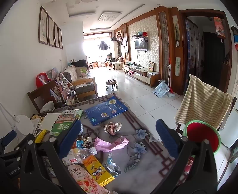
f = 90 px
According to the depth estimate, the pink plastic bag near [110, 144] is 14 inches from the camera.
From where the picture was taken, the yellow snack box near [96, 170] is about 9 inches away.
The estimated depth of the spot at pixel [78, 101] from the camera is 80 inches.
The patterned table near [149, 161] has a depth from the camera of 11 inches.
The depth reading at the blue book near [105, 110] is 24 inches.
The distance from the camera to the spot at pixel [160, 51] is 86 inches.
